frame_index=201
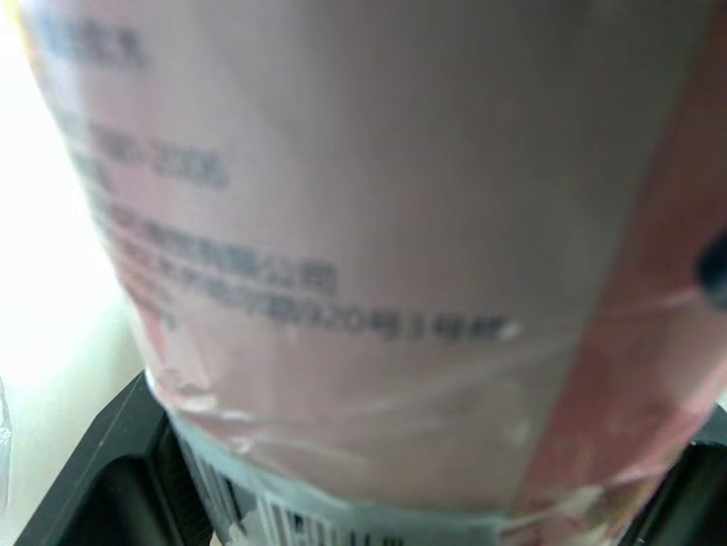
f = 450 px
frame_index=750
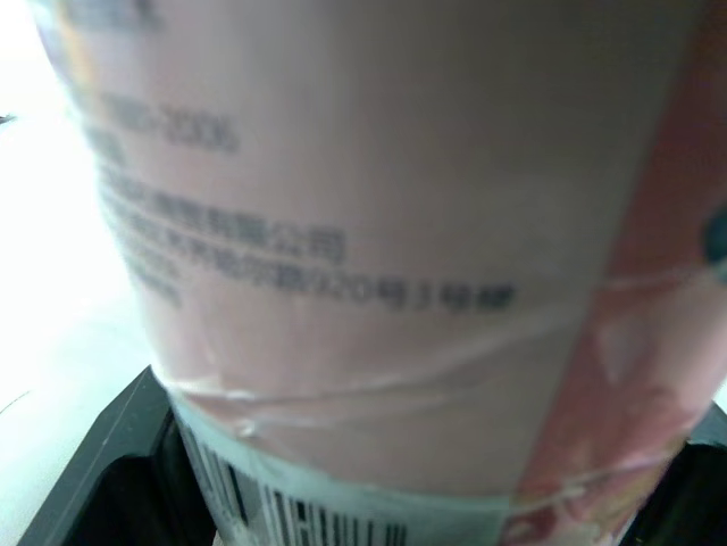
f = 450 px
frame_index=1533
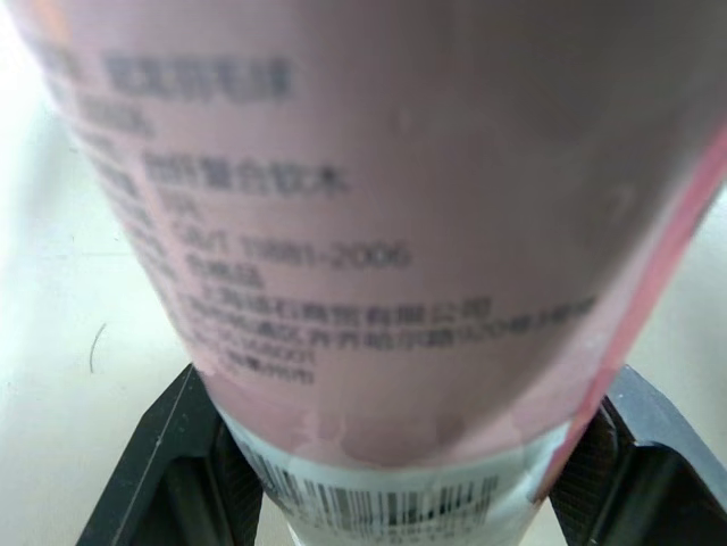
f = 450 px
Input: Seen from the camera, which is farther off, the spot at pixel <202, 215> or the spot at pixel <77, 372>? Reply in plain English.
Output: The spot at pixel <77, 372>, it's more distant.
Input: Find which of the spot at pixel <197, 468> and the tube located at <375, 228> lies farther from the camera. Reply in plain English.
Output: The spot at pixel <197, 468> sits farther back.
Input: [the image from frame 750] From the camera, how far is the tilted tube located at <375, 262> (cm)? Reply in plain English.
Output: I'd say 4.7 cm.
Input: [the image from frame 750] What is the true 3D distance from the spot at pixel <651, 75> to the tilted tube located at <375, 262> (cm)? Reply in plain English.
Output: Straight line: 3.0 cm.
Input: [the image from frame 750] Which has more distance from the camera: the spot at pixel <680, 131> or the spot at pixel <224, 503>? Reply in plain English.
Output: Probably the spot at pixel <224, 503>.
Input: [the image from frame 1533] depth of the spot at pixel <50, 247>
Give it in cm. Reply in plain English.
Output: The spot at pixel <50, 247> sits about 14.7 cm away.
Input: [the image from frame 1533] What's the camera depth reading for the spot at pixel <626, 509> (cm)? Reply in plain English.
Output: Around 6.2 cm.
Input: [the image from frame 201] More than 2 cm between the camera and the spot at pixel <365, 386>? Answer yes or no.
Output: yes
